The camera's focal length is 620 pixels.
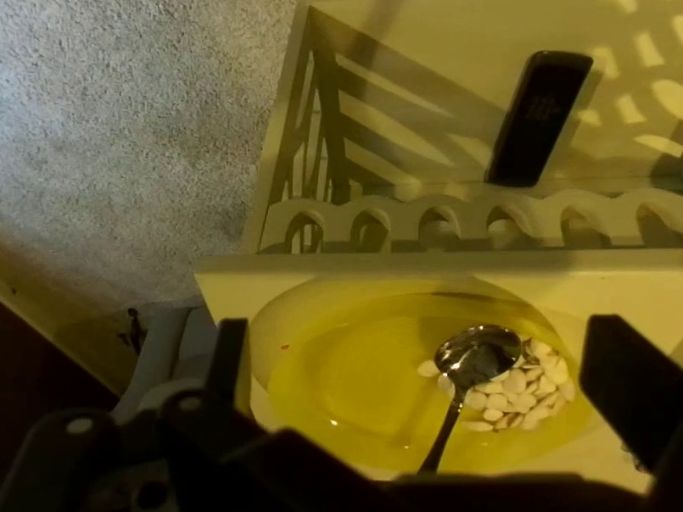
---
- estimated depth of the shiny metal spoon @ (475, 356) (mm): 336
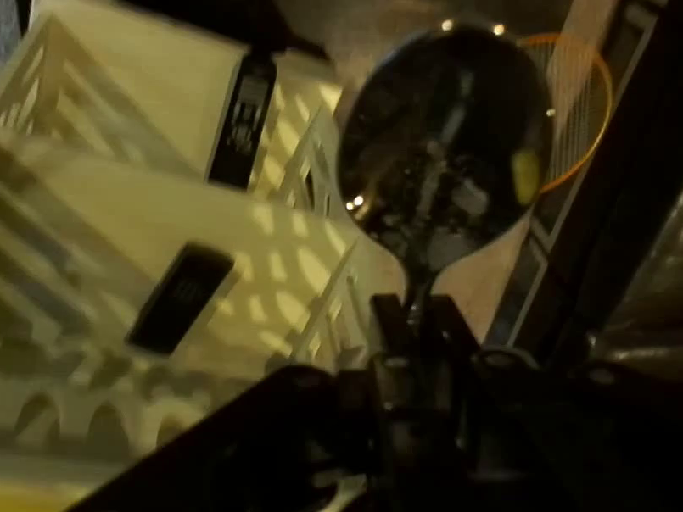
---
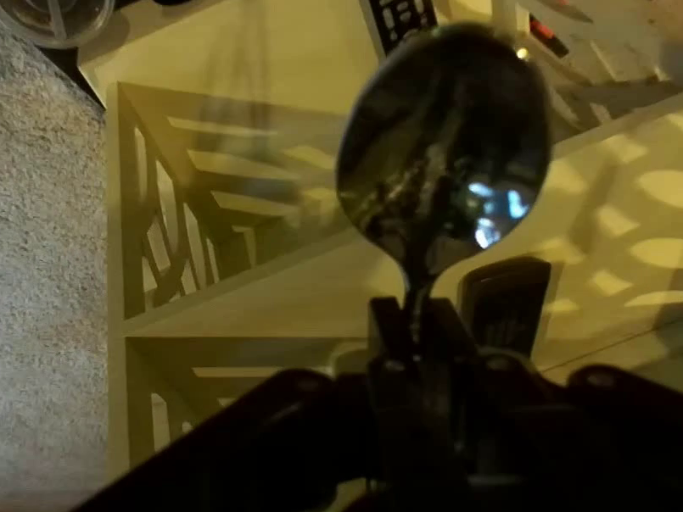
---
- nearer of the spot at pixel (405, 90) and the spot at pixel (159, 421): spot at pixel (405, 90)
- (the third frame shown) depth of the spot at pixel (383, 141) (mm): 133
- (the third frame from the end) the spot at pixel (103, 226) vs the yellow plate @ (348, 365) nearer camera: yellow plate @ (348, 365)
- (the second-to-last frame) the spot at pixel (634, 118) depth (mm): 1347
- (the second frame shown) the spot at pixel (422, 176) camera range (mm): 137
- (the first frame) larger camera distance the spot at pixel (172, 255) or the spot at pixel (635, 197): spot at pixel (172, 255)
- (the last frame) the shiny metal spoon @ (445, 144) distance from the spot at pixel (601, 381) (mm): 56
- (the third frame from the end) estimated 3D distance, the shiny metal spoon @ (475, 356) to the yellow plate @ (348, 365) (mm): 79
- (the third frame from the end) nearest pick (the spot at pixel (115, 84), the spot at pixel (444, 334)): spot at pixel (444, 334)
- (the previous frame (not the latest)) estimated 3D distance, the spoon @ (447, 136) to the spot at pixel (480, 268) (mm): 1659
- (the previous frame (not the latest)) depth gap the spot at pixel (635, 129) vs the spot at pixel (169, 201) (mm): 754
